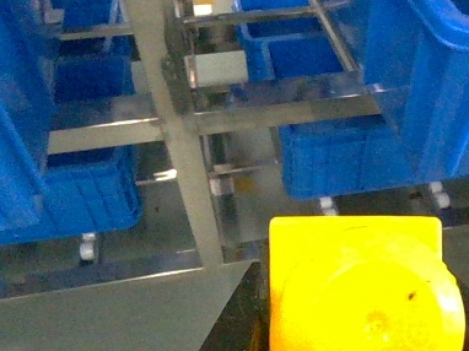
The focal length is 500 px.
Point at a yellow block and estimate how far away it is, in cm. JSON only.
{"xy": [367, 313], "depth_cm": 6.7}
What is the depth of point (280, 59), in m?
1.040
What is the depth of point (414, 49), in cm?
38.5
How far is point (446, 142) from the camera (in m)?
0.409
